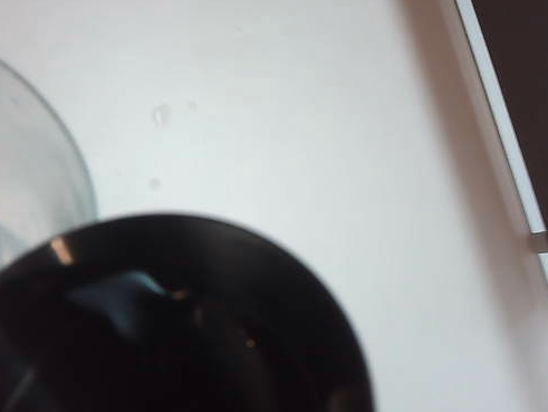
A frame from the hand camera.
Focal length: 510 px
larger camera distance the surface at (435, 229) or the surface at (320, 200) ... The surface at (435, 229)
deeper object, the surface at (483, 11) vs the surface at (266, 217) ... The surface at (483, 11)
the surface at (40, 42) camera range ... 0.29 metres
camera depth of the surface at (363, 122) ... 0.45 metres
dist the surface at (435, 229) to the surface at (266, 217) ... 0.19 metres
